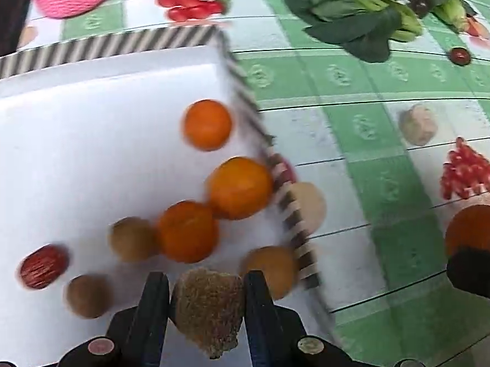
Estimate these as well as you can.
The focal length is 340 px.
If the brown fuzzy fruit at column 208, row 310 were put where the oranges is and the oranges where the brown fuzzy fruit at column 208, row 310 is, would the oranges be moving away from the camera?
no
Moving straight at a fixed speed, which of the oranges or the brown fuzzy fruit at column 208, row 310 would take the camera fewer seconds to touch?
the brown fuzzy fruit
